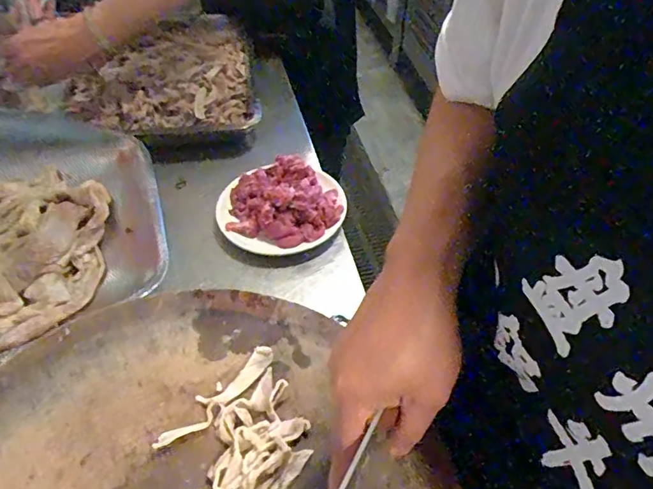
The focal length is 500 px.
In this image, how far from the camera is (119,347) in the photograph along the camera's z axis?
0.444 m

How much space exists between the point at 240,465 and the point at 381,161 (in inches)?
72.14

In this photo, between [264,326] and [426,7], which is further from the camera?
[426,7]

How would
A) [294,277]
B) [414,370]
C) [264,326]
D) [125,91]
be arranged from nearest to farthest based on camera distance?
[414,370] → [264,326] → [294,277] → [125,91]

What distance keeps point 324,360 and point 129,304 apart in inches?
7.66

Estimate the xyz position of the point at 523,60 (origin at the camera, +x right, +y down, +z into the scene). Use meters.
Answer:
(0.094, -0.088, 0.241)

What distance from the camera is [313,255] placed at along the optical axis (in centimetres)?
61.3

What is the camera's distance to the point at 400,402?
0.298 meters

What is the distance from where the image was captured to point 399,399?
29.8 cm

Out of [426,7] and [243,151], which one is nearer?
[243,151]

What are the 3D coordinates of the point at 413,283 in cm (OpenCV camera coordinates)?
(5.2, 2.3, 30.3)

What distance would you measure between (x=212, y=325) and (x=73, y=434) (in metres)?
0.138

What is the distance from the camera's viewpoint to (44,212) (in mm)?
589

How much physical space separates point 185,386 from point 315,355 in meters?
0.113

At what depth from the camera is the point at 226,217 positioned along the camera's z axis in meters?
0.640

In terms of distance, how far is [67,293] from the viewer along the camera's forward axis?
547 millimetres

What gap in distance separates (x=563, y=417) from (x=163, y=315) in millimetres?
343

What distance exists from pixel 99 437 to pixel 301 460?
15.9 cm

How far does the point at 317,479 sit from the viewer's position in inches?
14.96

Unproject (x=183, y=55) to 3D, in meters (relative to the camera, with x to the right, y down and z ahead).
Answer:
(-0.221, -0.293, 0.783)

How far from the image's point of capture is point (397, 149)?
210.0cm

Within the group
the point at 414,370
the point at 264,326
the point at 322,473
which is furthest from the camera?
the point at 264,326

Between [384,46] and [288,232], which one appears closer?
[288,232]
